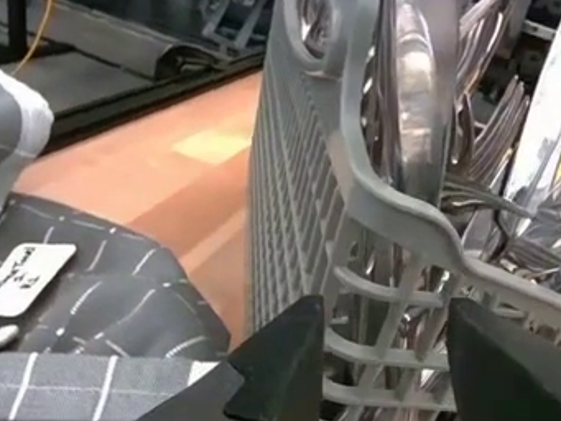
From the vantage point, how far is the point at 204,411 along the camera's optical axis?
6.1 centimetres

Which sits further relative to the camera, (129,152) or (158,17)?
(158,17)

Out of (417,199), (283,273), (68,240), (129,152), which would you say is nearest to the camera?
(417,199)

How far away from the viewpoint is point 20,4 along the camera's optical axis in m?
3.083

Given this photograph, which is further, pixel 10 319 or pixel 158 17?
pixel 158 17

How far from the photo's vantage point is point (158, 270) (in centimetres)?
25.1

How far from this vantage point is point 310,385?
8.2 cm

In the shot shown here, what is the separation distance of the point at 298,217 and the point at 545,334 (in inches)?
3.27

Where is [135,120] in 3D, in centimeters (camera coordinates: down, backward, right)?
(-8.4, -51.4, -13.4)

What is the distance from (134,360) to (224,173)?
11.23 inches

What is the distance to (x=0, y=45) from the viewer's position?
125.11 inches

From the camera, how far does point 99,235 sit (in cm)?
28.6

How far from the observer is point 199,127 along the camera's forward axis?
1.755 ft

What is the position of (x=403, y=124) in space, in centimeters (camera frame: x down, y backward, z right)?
(-2.0, -12.3, 2.9)

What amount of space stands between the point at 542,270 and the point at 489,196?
2.7cm

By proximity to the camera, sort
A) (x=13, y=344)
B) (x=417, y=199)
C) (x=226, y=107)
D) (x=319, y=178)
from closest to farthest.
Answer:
(x=417, y=199) → (x=319, y=178) → (x=13, y=344) → (x=226, y=107)

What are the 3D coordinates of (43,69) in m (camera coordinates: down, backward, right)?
(-0.790, -3.128, -1.326)

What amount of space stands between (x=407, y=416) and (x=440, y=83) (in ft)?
0.300

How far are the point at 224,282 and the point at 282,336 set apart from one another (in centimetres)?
26.4

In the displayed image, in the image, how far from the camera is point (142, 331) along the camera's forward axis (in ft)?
0.691

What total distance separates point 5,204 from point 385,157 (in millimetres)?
246

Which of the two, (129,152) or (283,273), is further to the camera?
(129,152)

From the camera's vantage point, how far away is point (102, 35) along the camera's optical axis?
3778 mm
